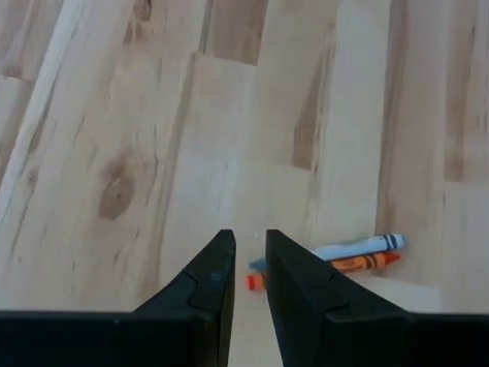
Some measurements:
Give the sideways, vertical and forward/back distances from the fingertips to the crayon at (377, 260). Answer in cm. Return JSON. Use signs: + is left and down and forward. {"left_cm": -7.9, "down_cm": 4.9, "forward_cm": 7.0}
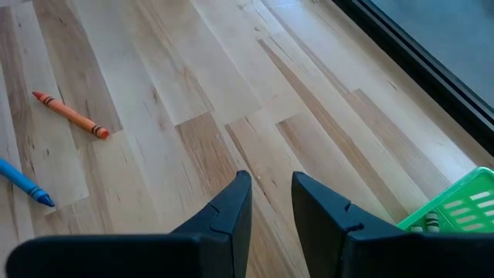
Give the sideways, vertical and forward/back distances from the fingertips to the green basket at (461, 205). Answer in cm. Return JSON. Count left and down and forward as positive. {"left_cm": -16.7, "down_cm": 7.1, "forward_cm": 8.1}
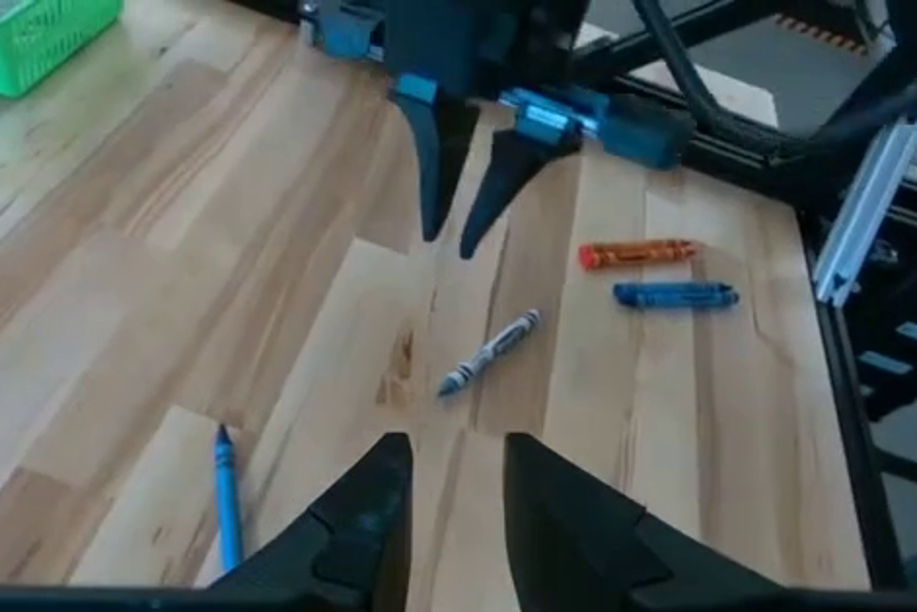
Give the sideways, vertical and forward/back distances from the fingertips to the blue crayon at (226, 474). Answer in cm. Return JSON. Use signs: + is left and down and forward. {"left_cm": 8.8, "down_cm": 8.7, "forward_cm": 14.3}
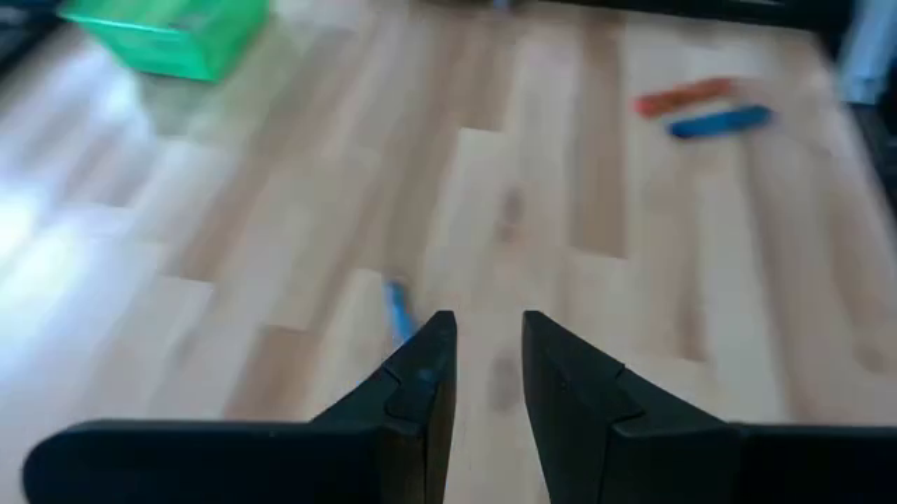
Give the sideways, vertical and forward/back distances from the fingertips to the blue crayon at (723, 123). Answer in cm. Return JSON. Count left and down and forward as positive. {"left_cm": -21.1, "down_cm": -3.1, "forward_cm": 28.7}
